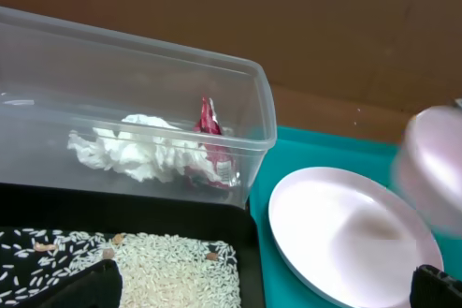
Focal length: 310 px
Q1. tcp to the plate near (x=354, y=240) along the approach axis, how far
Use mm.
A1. 184 millimeters.

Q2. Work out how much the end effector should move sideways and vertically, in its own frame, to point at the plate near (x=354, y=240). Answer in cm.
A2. Right: 9 centimeters / down: 14 centimeters.

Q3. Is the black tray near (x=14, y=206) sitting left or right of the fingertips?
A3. Left.

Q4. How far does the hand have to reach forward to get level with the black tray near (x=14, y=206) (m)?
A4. 0.13 meters.

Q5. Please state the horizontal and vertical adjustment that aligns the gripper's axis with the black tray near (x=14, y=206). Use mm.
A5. Left: 198 millimeters / down: 57 millimeters.

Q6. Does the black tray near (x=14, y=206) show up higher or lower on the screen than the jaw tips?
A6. Higher.

